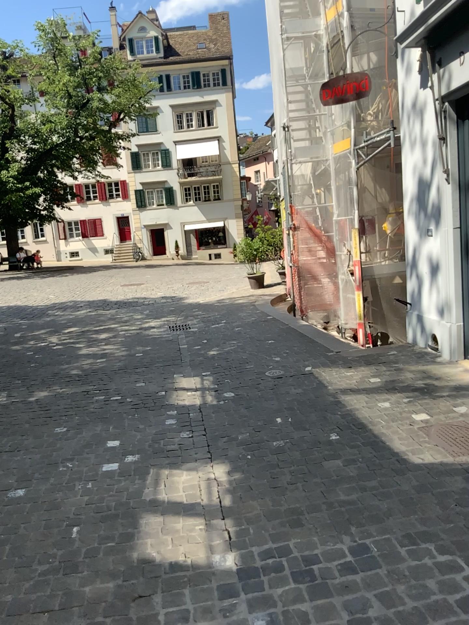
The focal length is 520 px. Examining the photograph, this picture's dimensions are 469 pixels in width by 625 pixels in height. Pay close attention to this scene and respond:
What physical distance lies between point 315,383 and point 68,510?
2576 mm

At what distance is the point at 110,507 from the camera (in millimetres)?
2902

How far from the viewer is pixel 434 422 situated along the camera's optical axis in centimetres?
363

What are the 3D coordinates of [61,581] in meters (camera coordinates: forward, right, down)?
(2.29, -0.77, 1.19)

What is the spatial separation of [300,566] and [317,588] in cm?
16

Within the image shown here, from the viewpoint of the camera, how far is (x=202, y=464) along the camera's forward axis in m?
3.38

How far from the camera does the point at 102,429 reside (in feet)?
13.4

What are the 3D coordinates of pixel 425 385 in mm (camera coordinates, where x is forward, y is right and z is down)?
(4445, 1616, 640)

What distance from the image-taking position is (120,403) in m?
4.72

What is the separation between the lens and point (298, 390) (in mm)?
4652

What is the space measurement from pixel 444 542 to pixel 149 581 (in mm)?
1306

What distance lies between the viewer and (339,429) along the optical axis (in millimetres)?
3701

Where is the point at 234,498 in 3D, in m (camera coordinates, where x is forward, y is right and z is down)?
(2.91, -0.01, 1.05)

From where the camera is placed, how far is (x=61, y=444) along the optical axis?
12.6ft

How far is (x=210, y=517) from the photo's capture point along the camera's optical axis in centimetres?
273

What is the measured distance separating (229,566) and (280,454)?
1.16 metres

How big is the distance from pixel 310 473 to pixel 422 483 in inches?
24.9
